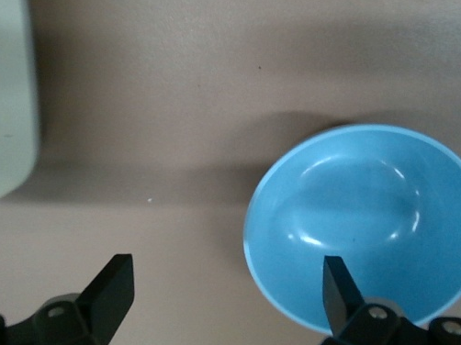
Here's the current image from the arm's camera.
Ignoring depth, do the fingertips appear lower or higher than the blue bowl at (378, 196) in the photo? The fingertips are lower in the photo.
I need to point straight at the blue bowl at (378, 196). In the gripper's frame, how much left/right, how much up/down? It's 3.8 inches right and 0.8 inches up.
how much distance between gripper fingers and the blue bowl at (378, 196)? Something like 4.9 inches.
